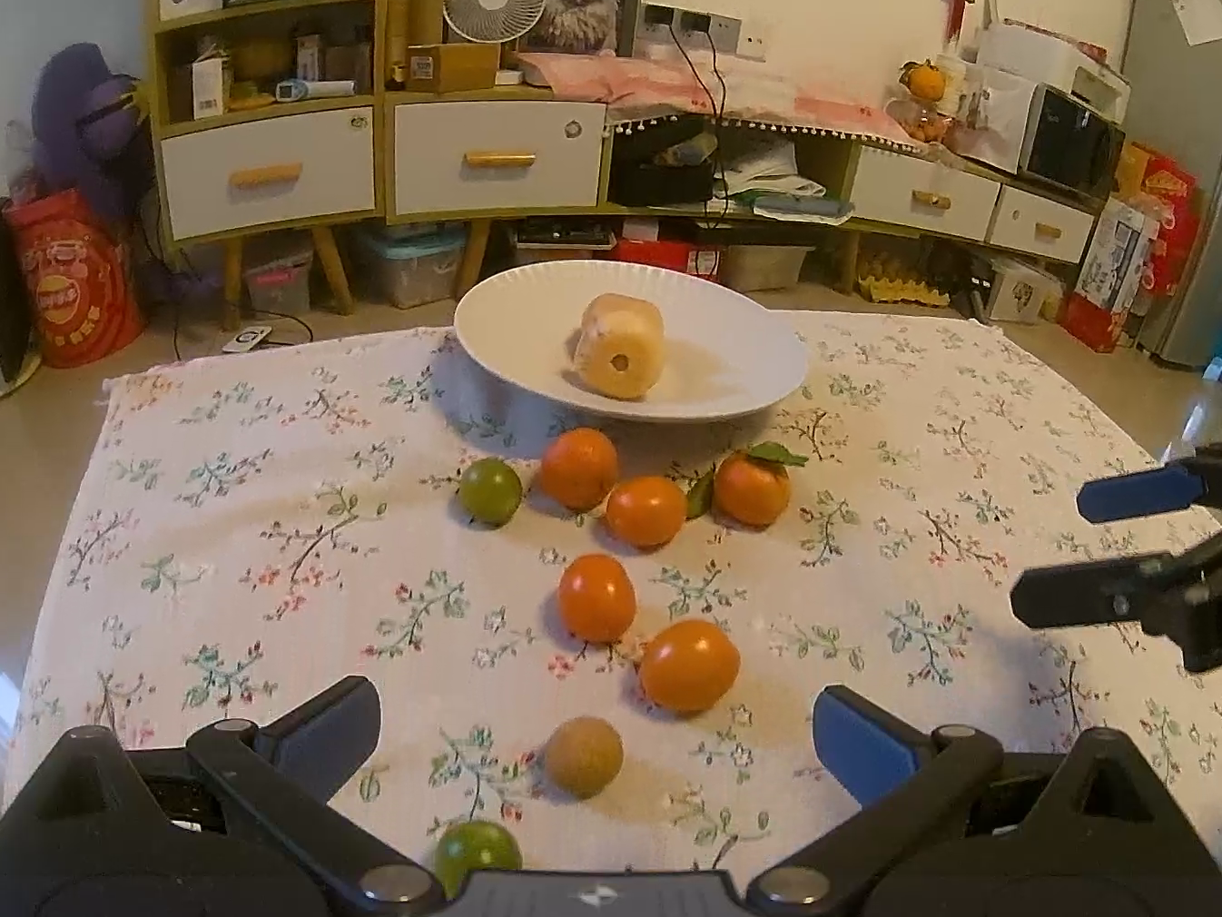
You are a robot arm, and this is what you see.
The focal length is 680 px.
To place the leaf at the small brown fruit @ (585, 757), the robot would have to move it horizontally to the left in the image.
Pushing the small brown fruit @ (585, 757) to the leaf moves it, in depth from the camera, farther
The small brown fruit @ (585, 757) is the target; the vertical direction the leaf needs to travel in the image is down.
